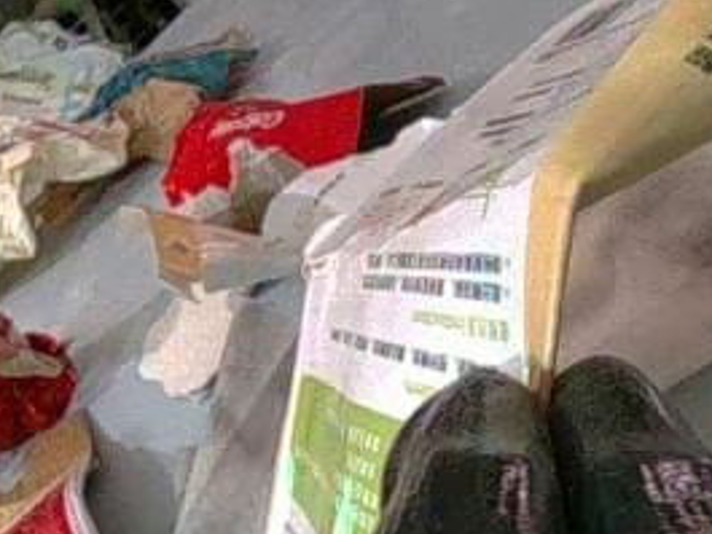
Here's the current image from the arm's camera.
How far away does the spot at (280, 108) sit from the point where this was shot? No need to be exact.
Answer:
The depth of the spot at (280, 108) is 15 inches.
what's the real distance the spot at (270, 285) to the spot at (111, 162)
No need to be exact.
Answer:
The spot at (270, 285) and the spot at (111, 162) sit about 10 inches from each other.
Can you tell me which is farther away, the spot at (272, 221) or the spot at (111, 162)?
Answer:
In this photo, of the spot at (272, 221) and the spot at (111, 162), the more distant one is the spot at (111, 162).
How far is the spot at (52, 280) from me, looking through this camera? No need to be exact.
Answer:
From where the picture was taken, the spot at (52, 280) is about 21 inches away.
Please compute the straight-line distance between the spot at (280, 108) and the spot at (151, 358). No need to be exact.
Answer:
The vector from the spot at (280, 108) to the spot at (151, 358) has a length of 4 inches.
